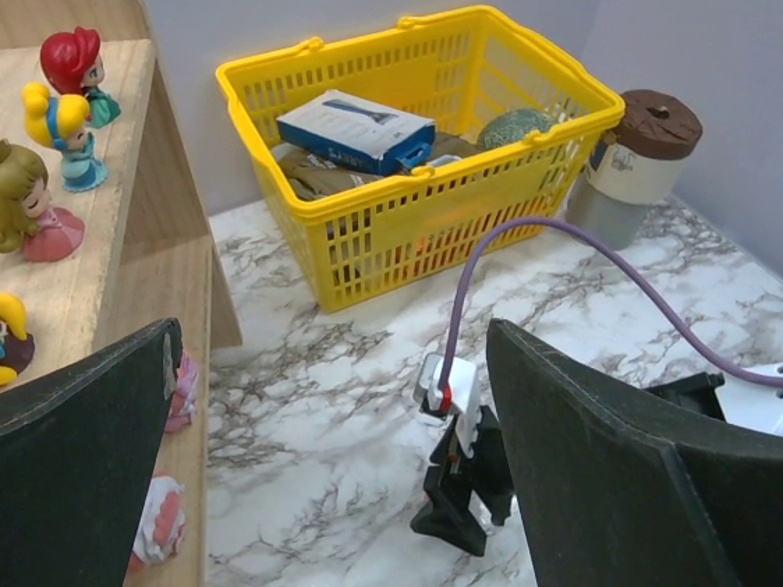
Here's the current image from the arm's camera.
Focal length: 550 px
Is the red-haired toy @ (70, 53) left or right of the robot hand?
Left
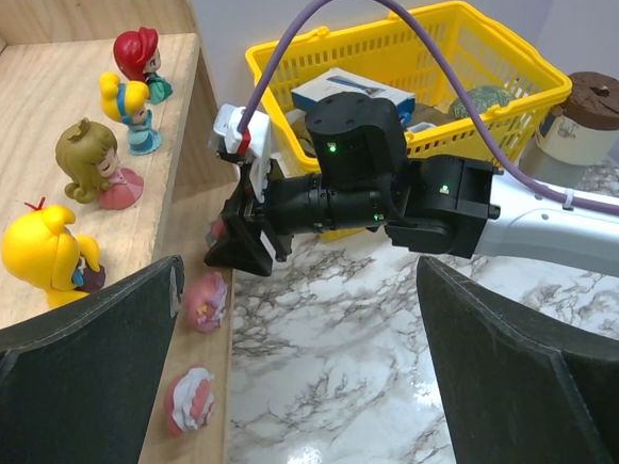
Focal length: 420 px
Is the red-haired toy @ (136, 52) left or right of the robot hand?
Left
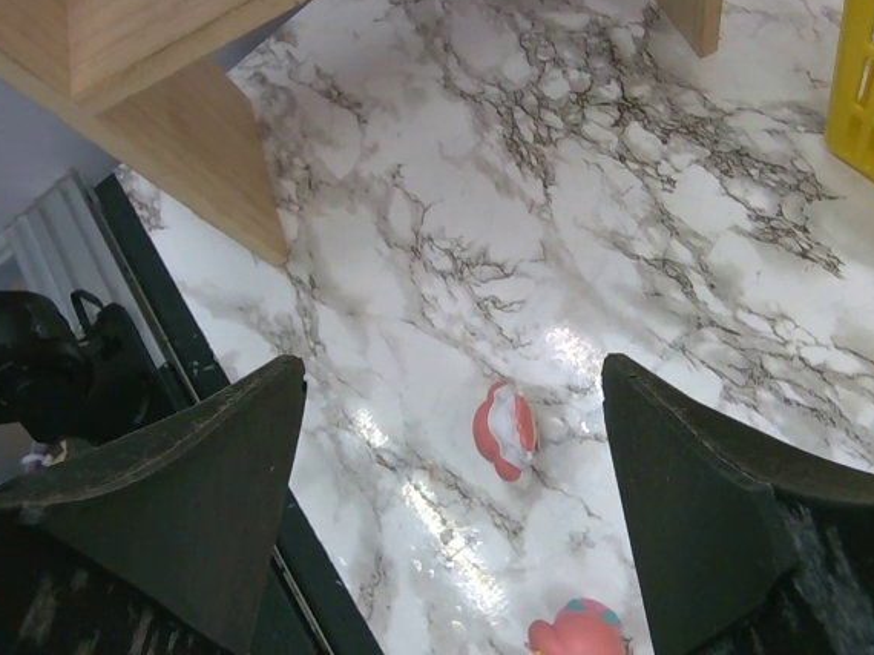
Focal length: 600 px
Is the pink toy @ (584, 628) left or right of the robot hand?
Right
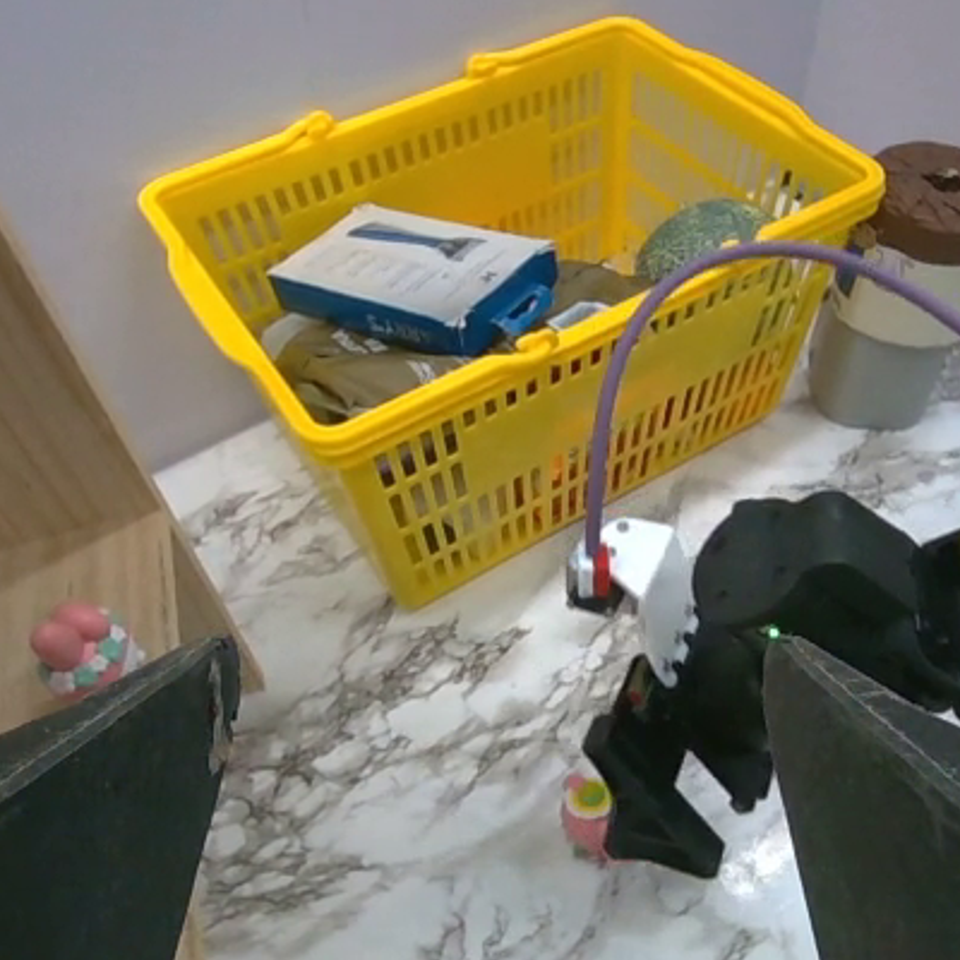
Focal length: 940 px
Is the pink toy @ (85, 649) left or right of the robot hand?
Left
